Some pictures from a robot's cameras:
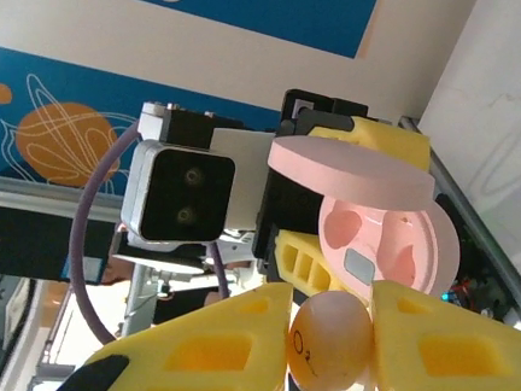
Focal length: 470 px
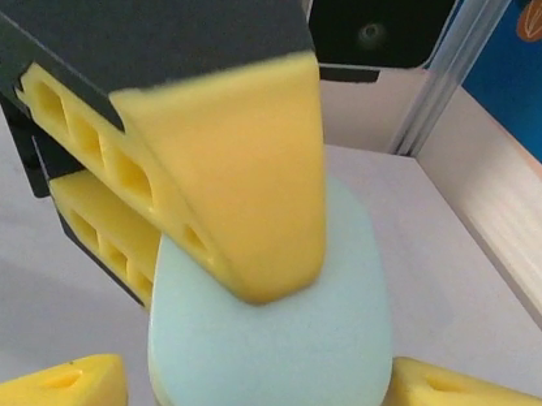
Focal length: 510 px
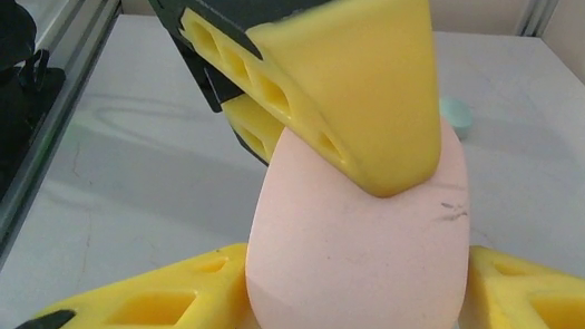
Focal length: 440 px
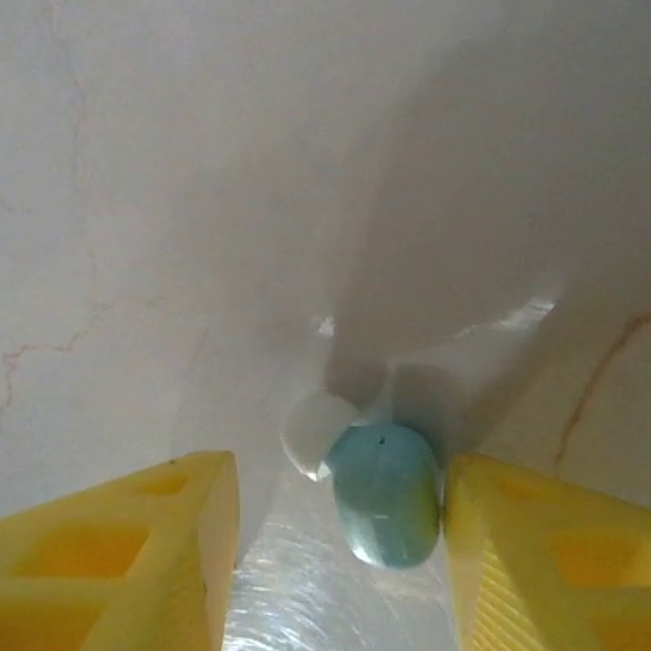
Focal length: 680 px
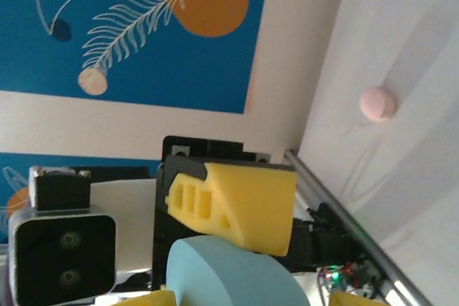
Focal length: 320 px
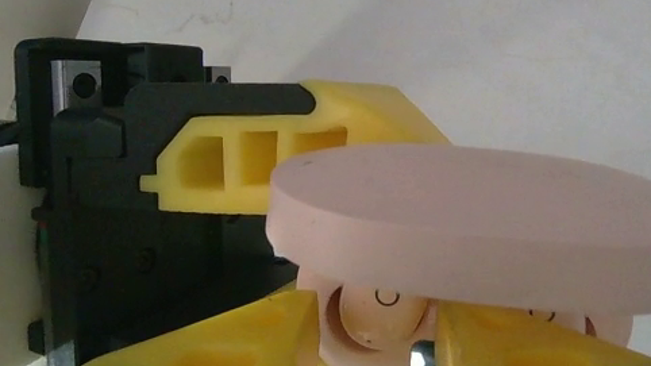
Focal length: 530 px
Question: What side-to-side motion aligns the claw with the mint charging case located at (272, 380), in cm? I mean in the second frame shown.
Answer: right by 0.3

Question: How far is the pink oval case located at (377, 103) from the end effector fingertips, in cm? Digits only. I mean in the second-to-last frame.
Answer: 43.6

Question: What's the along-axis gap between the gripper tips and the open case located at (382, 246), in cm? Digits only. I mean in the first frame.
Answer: 5.1

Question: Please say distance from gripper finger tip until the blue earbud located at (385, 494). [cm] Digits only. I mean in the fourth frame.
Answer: 0.7

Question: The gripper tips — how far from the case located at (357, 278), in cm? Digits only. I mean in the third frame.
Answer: 2.0

